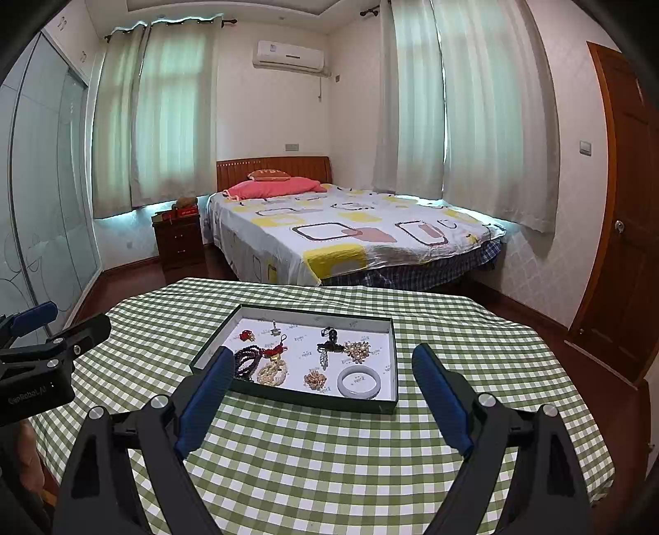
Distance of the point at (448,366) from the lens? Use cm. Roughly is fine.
41 centimetres.
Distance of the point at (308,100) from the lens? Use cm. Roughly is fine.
247 centimetres.
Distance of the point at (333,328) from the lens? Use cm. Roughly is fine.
52 centimetres.
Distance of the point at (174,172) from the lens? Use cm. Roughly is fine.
201 centimetres.
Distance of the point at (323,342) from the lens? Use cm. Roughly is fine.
48 centimetres.
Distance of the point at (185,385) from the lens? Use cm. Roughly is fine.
8 centimetres.
